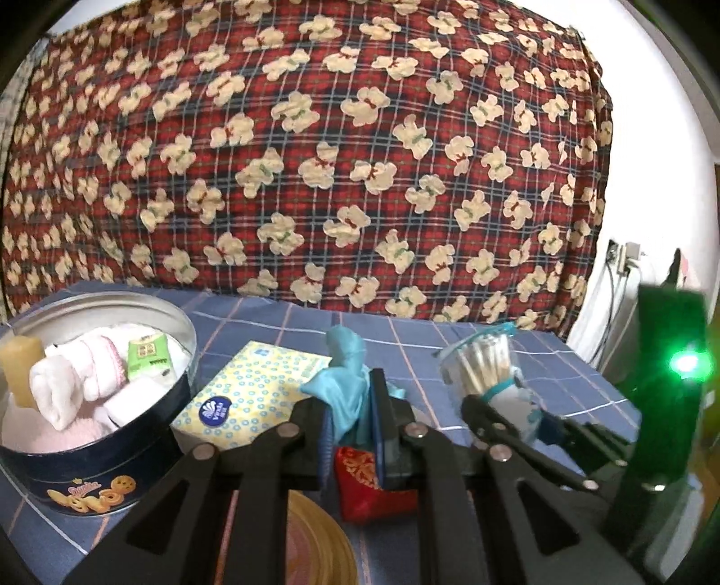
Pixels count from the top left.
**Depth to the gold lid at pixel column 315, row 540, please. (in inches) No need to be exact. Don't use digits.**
Four inches

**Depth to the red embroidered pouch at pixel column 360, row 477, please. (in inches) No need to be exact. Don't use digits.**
Six inches

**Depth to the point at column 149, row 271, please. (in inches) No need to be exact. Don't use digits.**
Seventeen inches

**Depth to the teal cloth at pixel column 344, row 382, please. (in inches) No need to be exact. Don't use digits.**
Four inches

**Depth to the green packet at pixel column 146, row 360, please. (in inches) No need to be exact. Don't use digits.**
Eight inches

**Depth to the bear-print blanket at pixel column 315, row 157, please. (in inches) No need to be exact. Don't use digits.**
Fifteen inches

